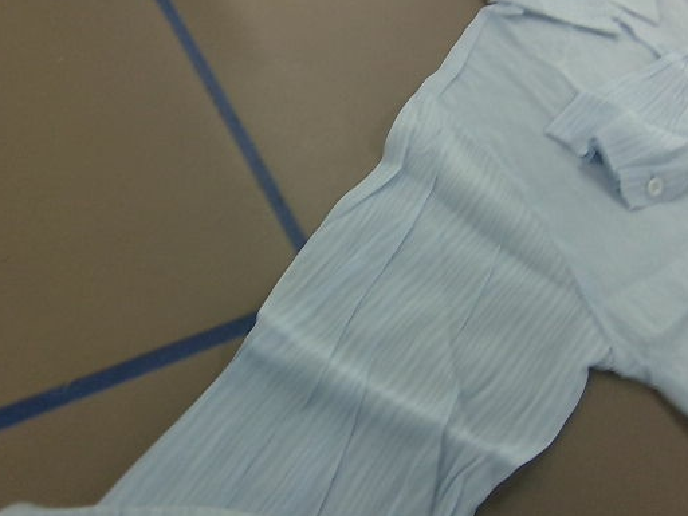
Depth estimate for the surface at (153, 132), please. Close to 382 mm.
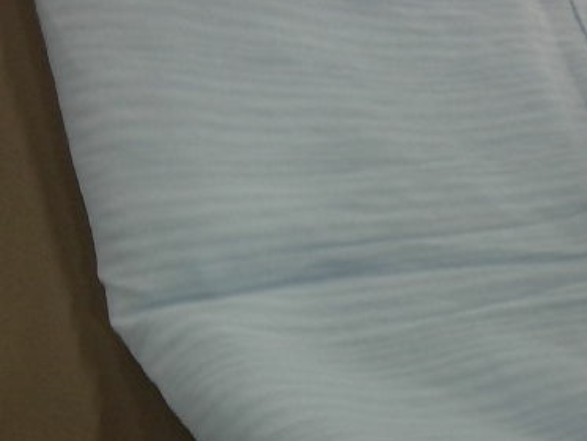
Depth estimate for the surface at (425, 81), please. Close to 265 mm.
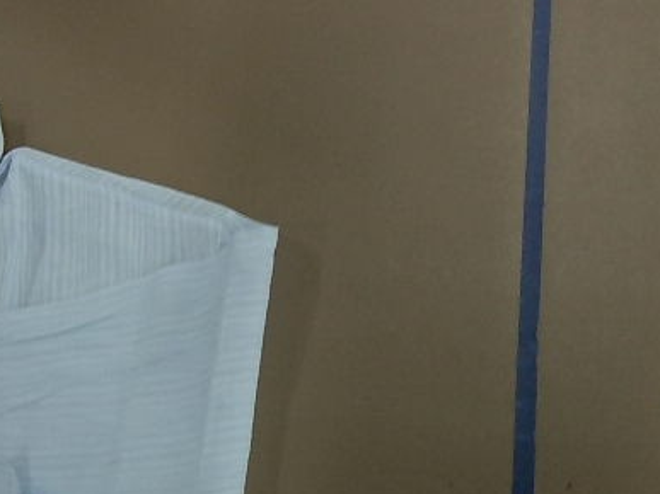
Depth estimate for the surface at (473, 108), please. Close to 459 mm.
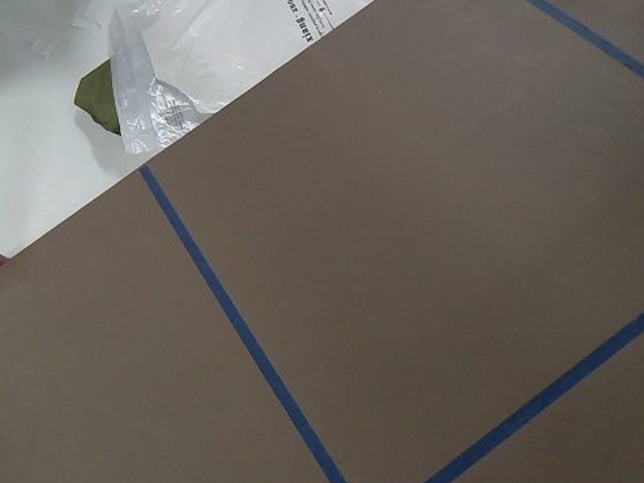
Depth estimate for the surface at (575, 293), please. Close to 472 mm.
